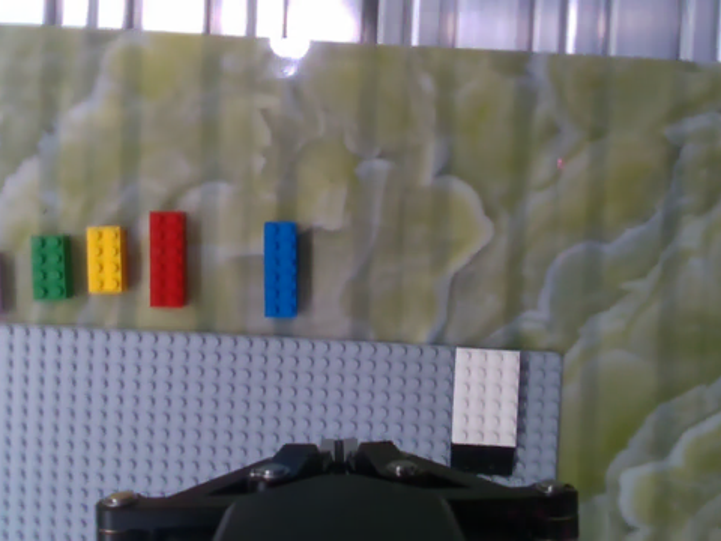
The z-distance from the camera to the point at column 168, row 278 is 13.2 in.
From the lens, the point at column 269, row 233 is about 13.1 in away.
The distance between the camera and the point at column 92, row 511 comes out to 13.6 in.
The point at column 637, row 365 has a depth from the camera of 14.0 in.
